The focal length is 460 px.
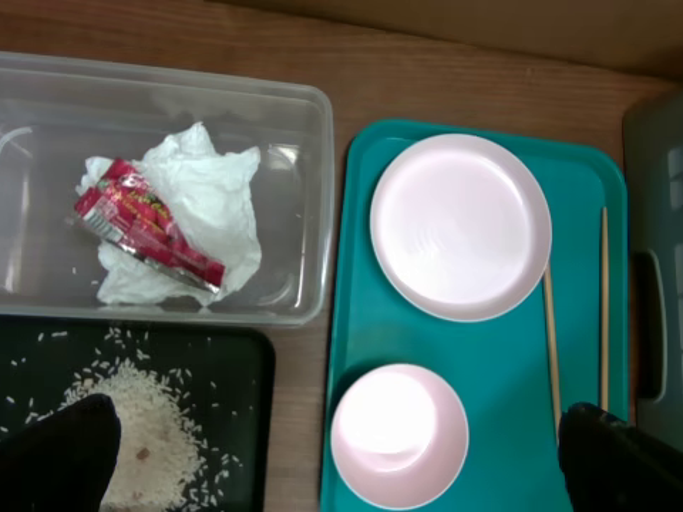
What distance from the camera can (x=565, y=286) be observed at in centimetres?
48.3

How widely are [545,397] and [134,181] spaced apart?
0.437 m

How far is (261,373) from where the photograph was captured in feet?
1.399

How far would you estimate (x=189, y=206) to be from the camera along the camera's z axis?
1.369 ft

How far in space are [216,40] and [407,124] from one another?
0.211 metres

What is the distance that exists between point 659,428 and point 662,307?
120 millimetres

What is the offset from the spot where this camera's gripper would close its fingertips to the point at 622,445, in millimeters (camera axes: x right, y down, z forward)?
(47, -3, -20)

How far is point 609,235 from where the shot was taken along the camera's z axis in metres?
0.494

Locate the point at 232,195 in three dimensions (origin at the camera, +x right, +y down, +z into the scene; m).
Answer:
(-0.101, -0.056, 0.427)

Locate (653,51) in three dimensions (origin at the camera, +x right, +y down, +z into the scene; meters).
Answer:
(0.336, -0.220, 0.494)

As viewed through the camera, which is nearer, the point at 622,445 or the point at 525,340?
the point at 622,445

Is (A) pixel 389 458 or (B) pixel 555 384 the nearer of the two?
(A) pixel 389 458

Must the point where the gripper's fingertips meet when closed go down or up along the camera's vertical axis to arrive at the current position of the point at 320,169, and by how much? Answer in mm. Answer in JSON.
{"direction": "up", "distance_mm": 103}

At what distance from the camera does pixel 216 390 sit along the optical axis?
418 millimetres

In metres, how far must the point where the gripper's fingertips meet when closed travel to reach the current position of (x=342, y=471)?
0.330

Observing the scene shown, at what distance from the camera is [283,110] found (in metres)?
0.389

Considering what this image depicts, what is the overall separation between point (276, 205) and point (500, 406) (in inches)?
11.62

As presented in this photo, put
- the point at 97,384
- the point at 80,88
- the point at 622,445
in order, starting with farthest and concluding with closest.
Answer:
the point at 97,384 → the point at 80,88 → the point at 622,445

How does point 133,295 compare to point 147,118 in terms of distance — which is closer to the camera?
point 133,295

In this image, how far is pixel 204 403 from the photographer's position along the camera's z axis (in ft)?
1.360

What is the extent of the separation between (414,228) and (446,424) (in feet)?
0.618

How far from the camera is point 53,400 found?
1.299ft

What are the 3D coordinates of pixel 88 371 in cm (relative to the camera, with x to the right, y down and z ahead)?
(-22.2, 10.2, 40.3)

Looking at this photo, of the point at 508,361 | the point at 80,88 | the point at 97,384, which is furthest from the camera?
the point at 508,361

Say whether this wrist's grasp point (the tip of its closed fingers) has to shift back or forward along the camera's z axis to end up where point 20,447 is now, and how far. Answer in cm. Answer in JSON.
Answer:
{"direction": "back", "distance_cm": 2.6}

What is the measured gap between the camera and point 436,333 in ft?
1.497

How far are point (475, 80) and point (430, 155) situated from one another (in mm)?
111
